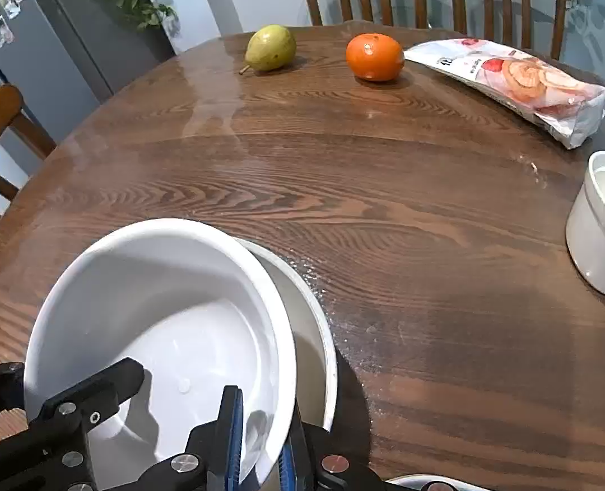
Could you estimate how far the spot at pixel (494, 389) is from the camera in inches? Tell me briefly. 5.9 in from the camera.
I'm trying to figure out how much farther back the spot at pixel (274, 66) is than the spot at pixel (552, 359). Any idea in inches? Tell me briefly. Estimated 8.9 in.
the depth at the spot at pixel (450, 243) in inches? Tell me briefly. Estimated at 8.1 in.
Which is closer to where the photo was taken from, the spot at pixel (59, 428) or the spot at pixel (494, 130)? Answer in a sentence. The nearer one is the spot at pixel (59, 428).
